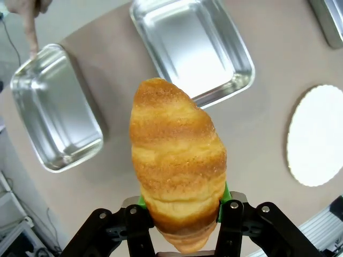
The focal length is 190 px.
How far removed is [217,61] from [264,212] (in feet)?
0.860

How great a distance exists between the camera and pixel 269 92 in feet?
1.029

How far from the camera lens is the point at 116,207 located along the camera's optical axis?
348 millimetres

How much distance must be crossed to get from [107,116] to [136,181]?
12.5 cm

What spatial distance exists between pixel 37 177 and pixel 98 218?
0.338m

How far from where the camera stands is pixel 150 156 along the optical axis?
10.2 centimetres

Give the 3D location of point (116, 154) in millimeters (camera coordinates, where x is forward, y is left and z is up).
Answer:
(327, 96, -40)

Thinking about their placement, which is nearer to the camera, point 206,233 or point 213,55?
point 206,233

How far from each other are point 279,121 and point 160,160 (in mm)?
306

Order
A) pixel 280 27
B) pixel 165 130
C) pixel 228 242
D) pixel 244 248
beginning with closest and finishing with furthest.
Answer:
pixel 228 242
pixel 165 130
pixel 280 27
pixel 244 248

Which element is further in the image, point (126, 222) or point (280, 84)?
point (280, 84)

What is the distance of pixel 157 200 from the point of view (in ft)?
0.339

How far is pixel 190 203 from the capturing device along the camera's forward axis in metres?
0.101

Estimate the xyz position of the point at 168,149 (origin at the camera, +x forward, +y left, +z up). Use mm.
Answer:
(100, 2, -9)

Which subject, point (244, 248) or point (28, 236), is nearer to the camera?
point (244, 248)

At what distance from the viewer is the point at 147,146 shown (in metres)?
0.102

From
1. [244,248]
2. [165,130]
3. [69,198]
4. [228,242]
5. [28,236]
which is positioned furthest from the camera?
[28,236]

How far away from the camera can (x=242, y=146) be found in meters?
0.332

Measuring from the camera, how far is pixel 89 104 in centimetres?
26.1

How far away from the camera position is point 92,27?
280 mm

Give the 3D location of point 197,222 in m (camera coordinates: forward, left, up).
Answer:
(0.105, -0.015, -0.054)

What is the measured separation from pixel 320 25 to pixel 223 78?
0.277 metres

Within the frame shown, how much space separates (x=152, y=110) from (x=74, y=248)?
8.6 cm
